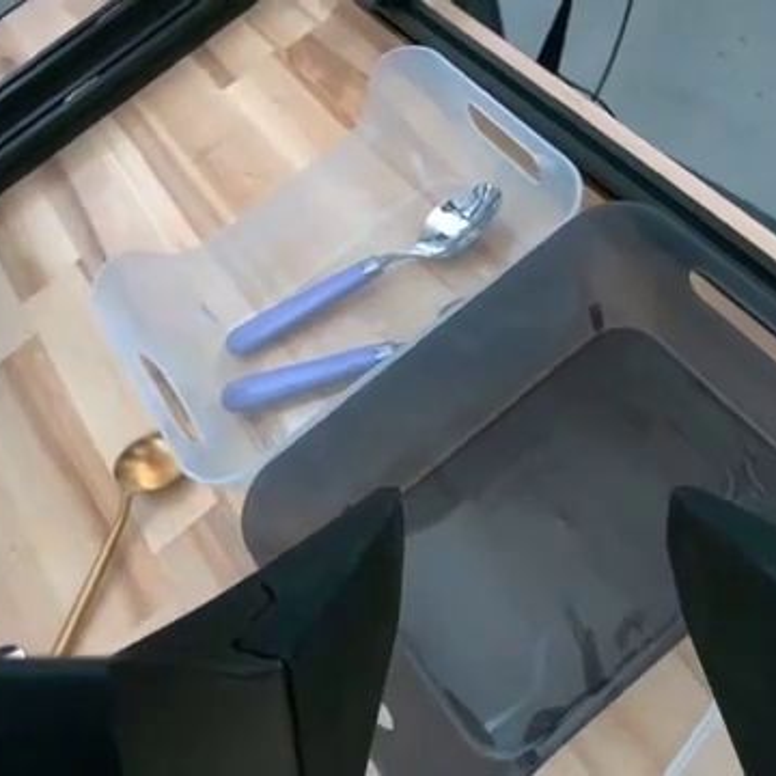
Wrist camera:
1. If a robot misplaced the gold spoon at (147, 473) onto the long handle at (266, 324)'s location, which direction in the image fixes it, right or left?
Left
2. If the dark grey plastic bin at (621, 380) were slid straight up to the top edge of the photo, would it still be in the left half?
No
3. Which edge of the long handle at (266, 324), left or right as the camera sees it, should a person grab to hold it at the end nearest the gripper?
Right
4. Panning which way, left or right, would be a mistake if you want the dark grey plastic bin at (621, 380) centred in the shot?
Left
